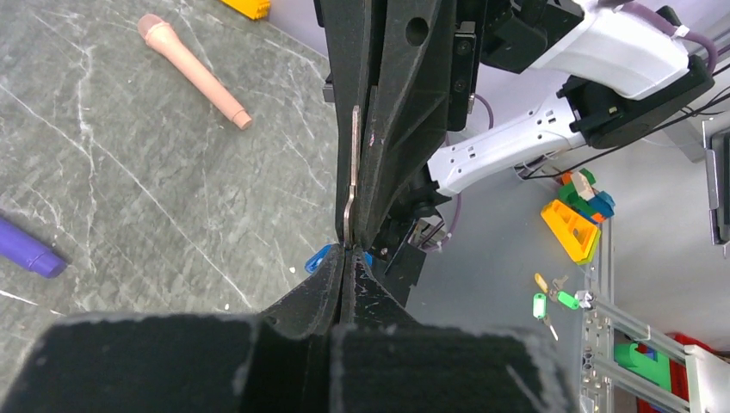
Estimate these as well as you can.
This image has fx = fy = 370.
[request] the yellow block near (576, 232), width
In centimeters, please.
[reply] 7.5 cm
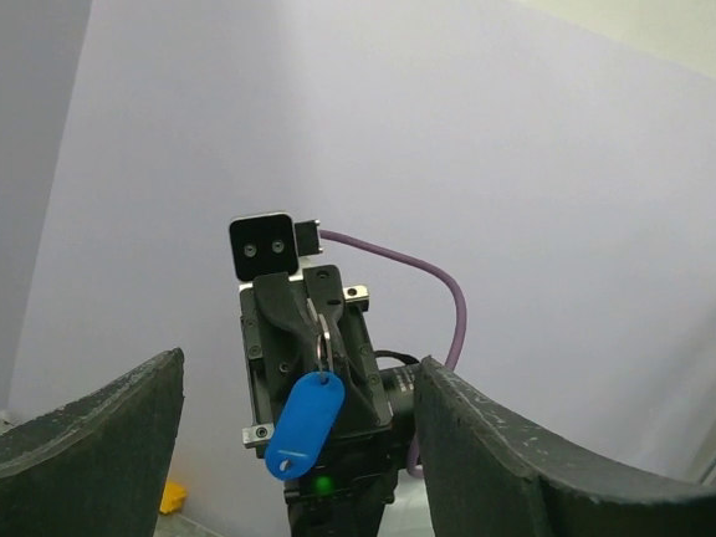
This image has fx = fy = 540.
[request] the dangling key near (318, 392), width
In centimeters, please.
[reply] 1.9 cm
